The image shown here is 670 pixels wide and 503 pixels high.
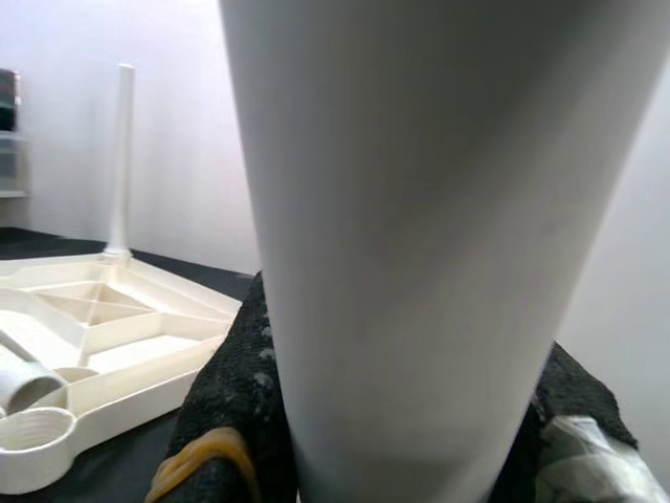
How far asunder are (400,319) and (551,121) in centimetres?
2.9

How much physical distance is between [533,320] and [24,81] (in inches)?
47.12

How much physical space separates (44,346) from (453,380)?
55.1cm

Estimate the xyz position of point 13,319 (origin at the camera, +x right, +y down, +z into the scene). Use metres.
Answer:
(-0.402, 0.086, 0.525)

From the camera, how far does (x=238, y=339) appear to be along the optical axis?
67mm

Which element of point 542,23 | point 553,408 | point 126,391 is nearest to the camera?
point 542,23

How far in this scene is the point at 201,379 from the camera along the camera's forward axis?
61mm

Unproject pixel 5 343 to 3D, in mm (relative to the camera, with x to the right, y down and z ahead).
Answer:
(-369, 104, 472)

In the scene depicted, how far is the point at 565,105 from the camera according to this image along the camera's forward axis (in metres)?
0.044

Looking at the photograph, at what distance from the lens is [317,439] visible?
0.059m

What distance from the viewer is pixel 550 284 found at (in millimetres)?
55

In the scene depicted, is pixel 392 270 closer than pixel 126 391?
Yes

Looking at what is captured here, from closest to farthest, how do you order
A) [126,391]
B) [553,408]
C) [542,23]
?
[542,23]
[553,408]
[126,391]

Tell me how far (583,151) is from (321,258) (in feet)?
0.106

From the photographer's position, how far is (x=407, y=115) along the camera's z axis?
0.044 metres

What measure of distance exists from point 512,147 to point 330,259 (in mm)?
24

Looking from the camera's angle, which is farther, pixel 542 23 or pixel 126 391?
pixel 126 391

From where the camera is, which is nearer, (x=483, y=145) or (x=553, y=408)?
(x=483, y=145)

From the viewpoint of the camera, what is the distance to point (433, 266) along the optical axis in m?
0.051

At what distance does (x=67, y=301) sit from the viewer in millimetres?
592

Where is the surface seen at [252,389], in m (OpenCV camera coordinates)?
(-0.012, 0.020, 0.059)

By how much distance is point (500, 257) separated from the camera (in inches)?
2.00
